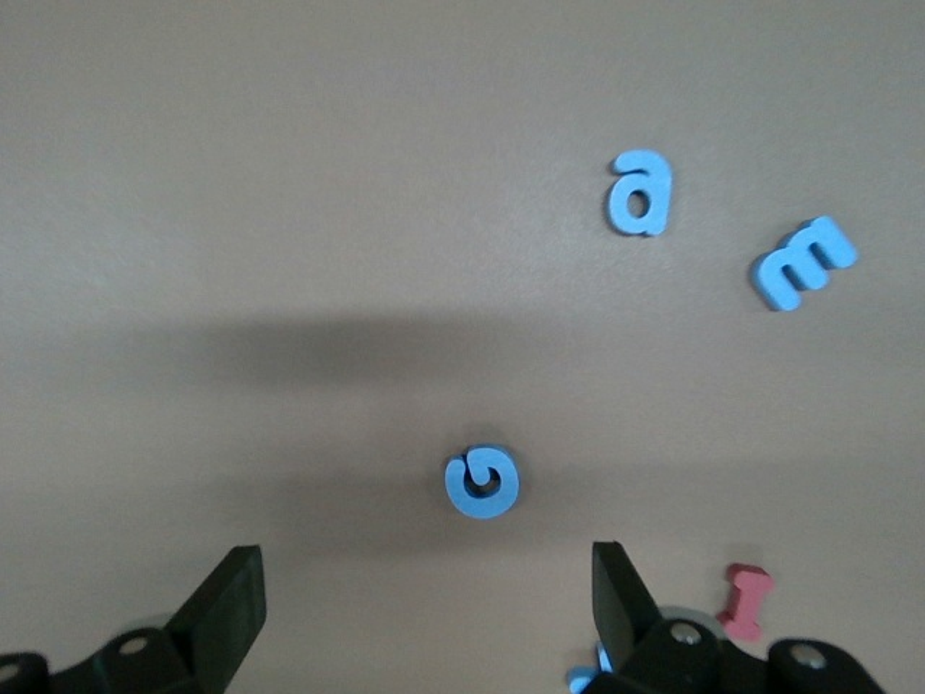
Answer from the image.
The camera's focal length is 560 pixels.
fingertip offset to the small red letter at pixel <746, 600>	right 134 mm, then down 59 mm, then forward 71 mm
